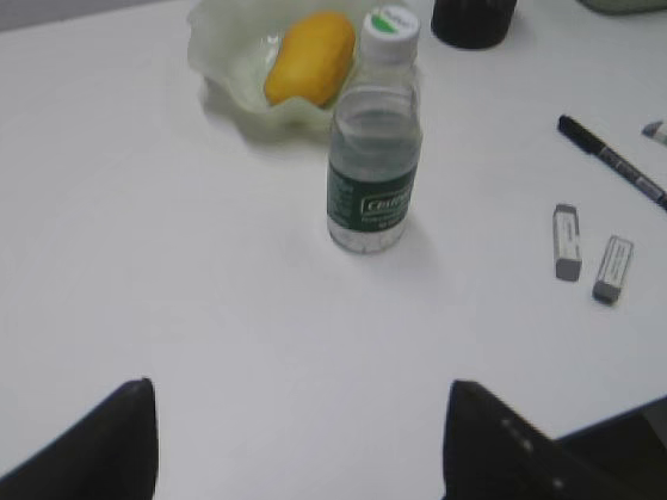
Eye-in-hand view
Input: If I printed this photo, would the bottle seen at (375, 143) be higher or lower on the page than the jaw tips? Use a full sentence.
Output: In the photo, the bottle seen at (375, 143) appears higher than the jaw tips.
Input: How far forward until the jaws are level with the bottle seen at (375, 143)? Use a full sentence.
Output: The remaining forward travel before the fingers are even with the bottle seen at (375, 143) is 10.1 inches.
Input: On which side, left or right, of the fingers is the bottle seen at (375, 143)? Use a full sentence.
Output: Relative to my fingers, the bottle seen at (375, 143) is on my right.
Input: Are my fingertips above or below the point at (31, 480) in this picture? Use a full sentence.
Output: In the picture, the fingertips are above the point at (31, 480).
